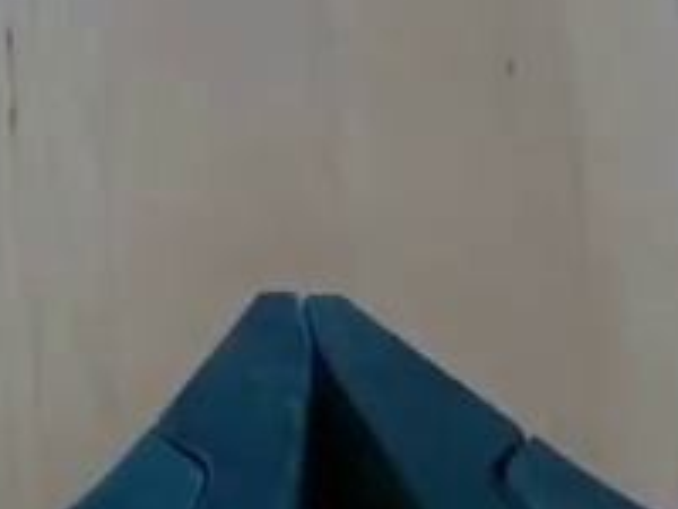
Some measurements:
Depth ordering question: the point at (177, 439) in front of the point at (181, 154) relative to the camera?
yep
Is distance camera to the point at (557, 195) smaller than 540mm?
yep
Can you tell how far the point at (103, 208) is from the camera (mm)?
Roughly 211mm from the viewpoint.
